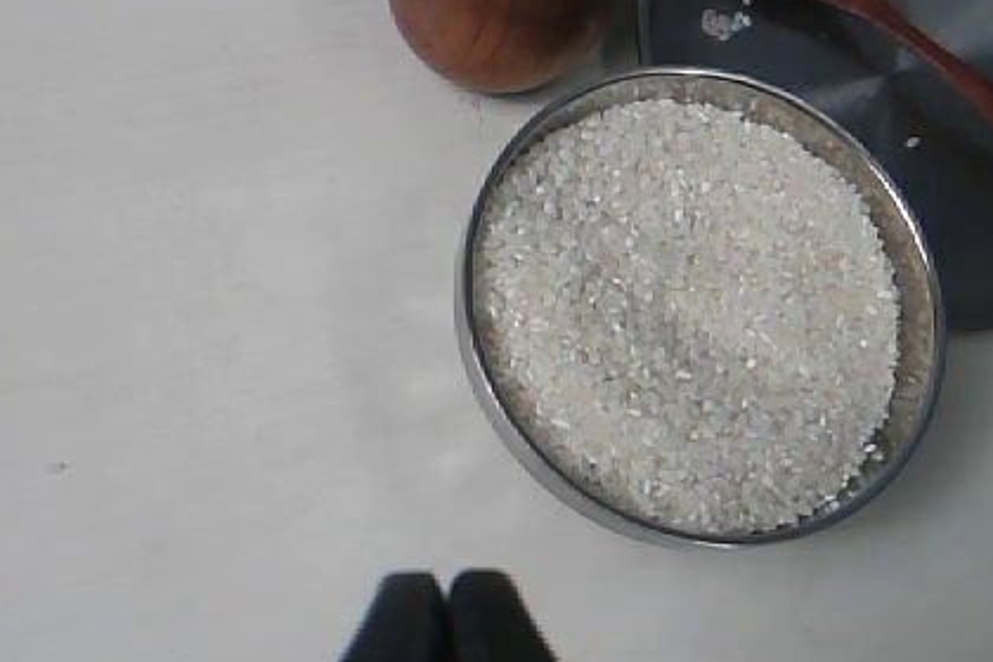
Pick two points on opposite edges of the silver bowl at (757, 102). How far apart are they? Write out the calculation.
Actual size ≈ 13.8 cm
Edge pixels: (459, 307), (942, 307)
Size in pixels = 942 − 459 = 483 px
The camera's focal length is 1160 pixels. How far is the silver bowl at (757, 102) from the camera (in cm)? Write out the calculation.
Distance from the camera = focal length × actual size / size in pixels = 1160 × 13.8 / 483 = 33.1 cm
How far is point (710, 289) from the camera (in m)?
0.334
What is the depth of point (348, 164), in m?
0.380
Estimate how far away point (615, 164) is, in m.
0.338
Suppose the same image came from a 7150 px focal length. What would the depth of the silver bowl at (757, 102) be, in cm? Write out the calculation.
Distance from the camera = focal length × actual size / size in pixels = 7150 × 13.8 / 483 = 204.3 cm
